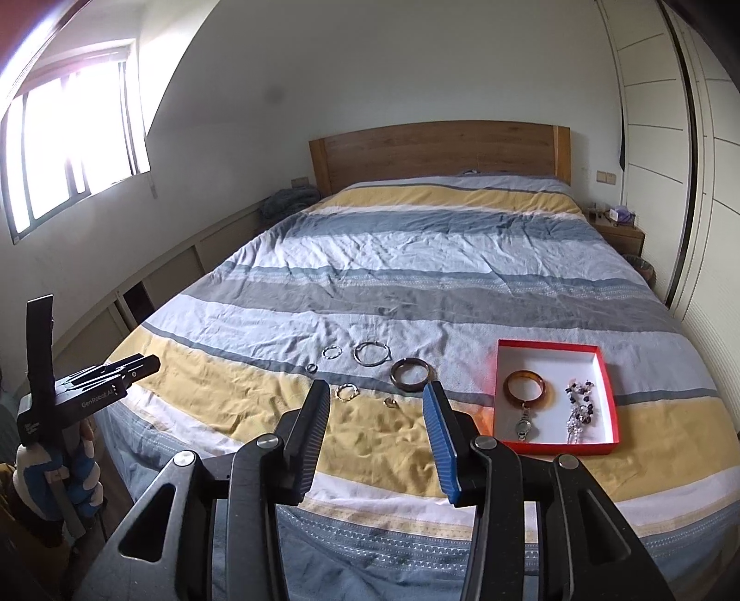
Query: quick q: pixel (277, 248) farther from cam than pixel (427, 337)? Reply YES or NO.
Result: YES.
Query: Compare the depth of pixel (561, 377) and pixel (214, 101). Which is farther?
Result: Pixel (214, 101).
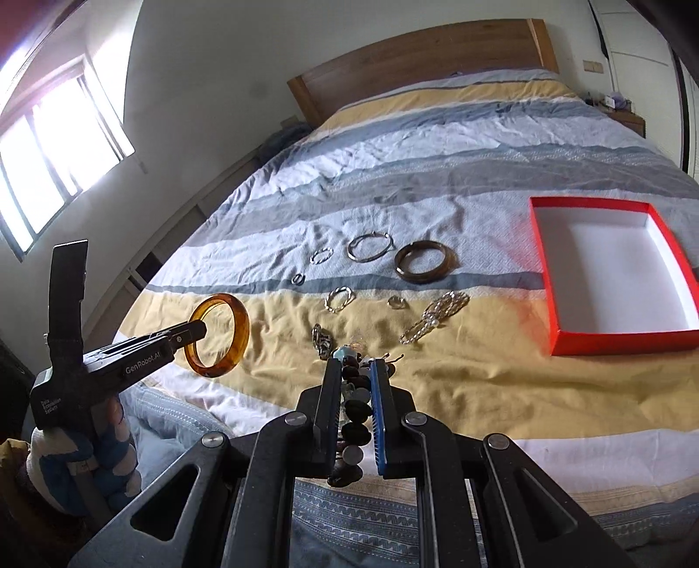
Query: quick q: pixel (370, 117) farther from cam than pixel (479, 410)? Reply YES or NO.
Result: YES.
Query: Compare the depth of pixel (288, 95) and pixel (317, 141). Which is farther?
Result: Pixel (288, 95).
